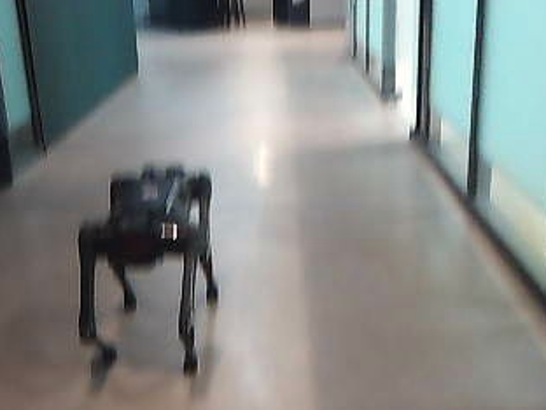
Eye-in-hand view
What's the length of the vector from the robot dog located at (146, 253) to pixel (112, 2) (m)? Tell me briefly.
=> Close to 4.60 metres.
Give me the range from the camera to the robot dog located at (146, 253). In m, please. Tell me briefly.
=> 2.05 metres from the camera.
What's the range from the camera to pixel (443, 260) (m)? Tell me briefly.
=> Roughly 2.97 metres.
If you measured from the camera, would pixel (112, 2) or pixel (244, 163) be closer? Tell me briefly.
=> Pixel (244, 163) is nearer the lens.
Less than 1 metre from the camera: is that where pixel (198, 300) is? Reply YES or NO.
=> NO
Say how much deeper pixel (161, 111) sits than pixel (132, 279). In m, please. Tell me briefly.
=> Estimated 2.91 metres.
